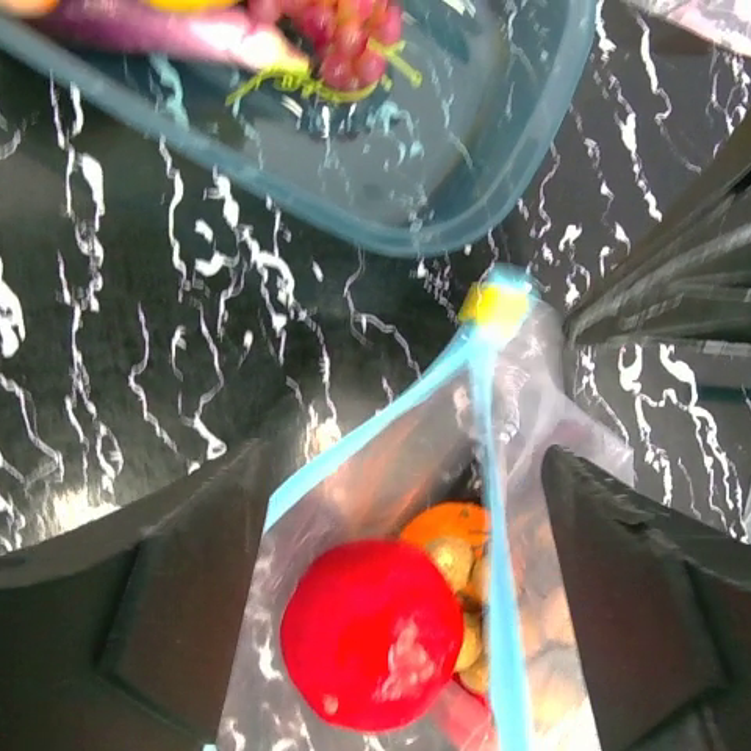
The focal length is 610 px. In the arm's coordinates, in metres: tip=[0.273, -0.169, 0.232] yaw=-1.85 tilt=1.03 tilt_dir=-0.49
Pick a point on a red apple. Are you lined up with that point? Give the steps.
Red apple: pixel (374, 634)
Going straight down, the gripper lands at: (288, 458)
Offset right in the picture ≈ 0.021 m
Offset up in the picture ≈ -0.071 m
Picture right, in the arm's axes = (cos(yaw), sin(yaw)) = (cos(-1.85), sin(-1.85)) = (-0.276, -0.961)
Picture up, in the arm's axes = (-sin(yaw), cos(yaw)) = (0.961, -0.276)
Move = offset right * picture right + offset up * picture up = 0.021 * (-0.276, -0.961) + (-0.071) * (0.961, -0.276) = (-0.074, -0.001) m
Target = tip + move = (0.273, -0.169) + (-0.074, -0.001) = (0.199, -0.170) m
Distance to move = sqrt((-0.074)^2 + (-0.001)^2) = 0.074 m
Lined up (within 0.02 m)? 0.074 >= 0.02, so no
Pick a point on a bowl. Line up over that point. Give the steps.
Bowl: pixel (429, 188)
Going straight down, the gripper lands at: (288, 458)
Offset right in the picture ≈ 0.084 m
Offset up in the picture ≈ 0.178 m
Picture right, in the arm's axes = (cos(yaw), sin(yaw)) = (cos(-1.85), sin(-1.85)) = (-0.276, -0.961)
Picture up, in the arm's axes = (-sin(yaw), cos(yaw)) = (0.961, -0.276)
Move = offset right * picture right + offset up * picture up = 0.084 * (-0.276, -0.961) + 0.178 * (0.961, -0.276) = (0.148, -0.130) m
Target = tip + move = (0.273, -0.169) + (0.148, -0.130) = (0.421, -0.299) m
Distance to move = sqrt(0.148^2 + (-0.130)^2) = 0.197 m
Already lined up (within 0.02 m)? 0.197 >= 0.02, so no
